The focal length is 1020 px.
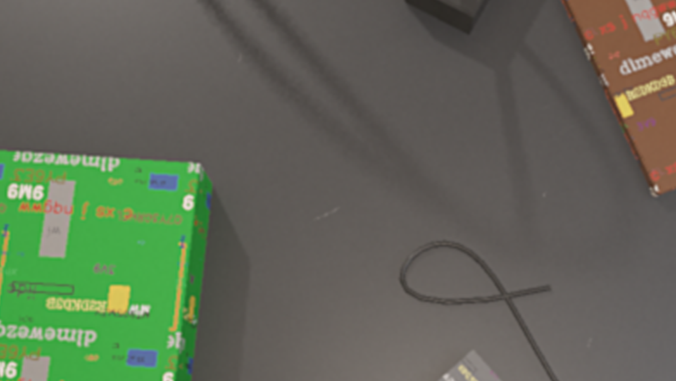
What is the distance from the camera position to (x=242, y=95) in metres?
0.700

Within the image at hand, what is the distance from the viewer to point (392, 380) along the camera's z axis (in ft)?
2.131

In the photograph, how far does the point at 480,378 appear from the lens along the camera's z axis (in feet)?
2.089

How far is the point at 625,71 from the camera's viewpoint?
2.242 feet
